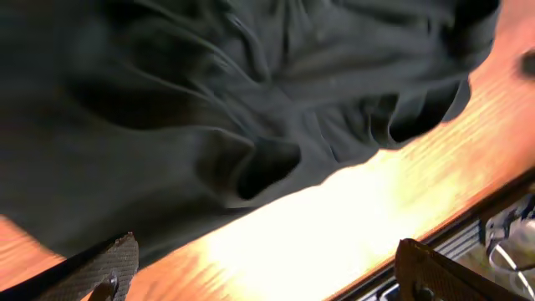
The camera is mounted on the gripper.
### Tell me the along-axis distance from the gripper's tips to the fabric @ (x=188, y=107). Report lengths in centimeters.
10.0

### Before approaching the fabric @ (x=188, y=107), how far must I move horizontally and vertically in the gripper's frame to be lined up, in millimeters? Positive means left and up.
+51, +20

